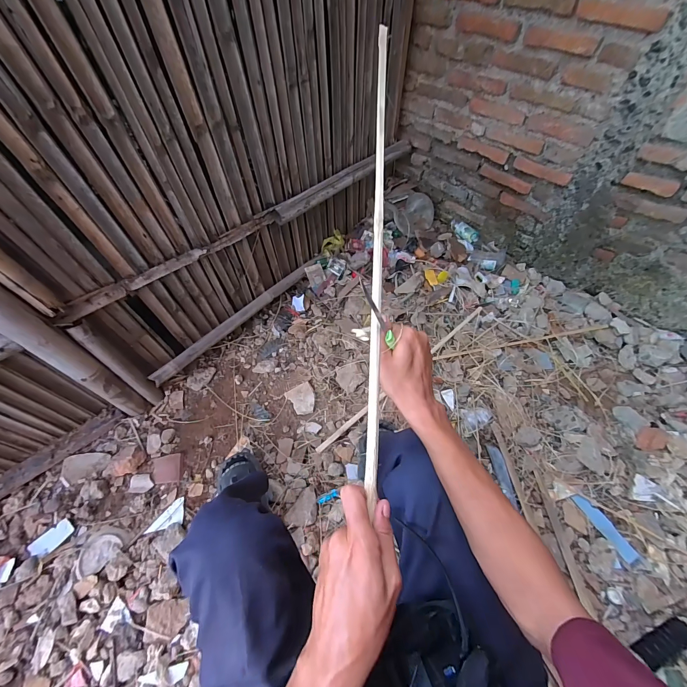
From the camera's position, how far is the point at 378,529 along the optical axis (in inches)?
11.98

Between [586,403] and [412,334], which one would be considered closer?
[412,334]

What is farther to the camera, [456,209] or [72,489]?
[456,209]

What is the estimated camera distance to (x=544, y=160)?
3.802ft

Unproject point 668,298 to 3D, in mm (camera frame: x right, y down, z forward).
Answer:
(1241, -173, 1187)

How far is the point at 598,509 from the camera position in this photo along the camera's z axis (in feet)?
2.96

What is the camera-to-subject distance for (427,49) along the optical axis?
123.3 centimetres

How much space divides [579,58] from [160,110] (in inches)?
47.77

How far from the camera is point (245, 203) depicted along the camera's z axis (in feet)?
3.34

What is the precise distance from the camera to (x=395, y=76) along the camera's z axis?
121.7 cm

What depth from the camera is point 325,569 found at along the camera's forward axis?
285 mm

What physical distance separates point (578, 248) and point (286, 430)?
1340 millimetres

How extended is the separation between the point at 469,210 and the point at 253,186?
1.01 m

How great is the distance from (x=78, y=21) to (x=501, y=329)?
1.40 meters

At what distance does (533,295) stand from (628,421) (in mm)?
570

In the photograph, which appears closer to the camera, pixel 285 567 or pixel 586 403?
pixel 285 567

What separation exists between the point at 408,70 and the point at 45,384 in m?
1.77

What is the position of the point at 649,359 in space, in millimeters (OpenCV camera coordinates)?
(1170, 61, 1190)

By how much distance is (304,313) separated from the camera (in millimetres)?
1338

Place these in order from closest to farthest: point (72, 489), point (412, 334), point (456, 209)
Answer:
point (412, 334) < point (72, 489) < point (456, 209)

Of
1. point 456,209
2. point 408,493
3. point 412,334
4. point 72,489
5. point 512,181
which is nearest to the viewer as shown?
point 412,334

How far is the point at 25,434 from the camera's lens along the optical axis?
0.96 metres

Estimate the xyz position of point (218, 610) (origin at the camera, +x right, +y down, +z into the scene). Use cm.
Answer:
(-14.2, 30.4, 35.4)
